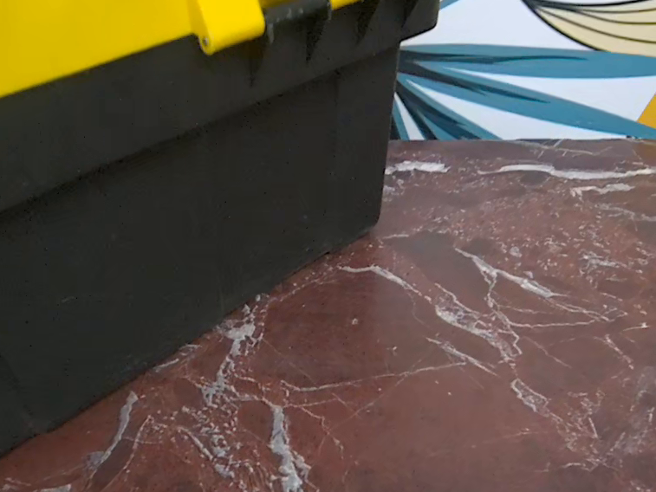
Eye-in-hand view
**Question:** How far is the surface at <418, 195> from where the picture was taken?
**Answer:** 14.9 inches

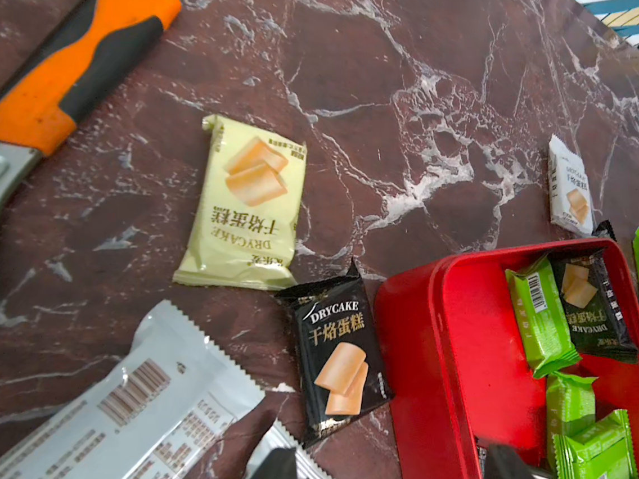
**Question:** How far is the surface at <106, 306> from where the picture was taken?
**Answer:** 6.8 inches

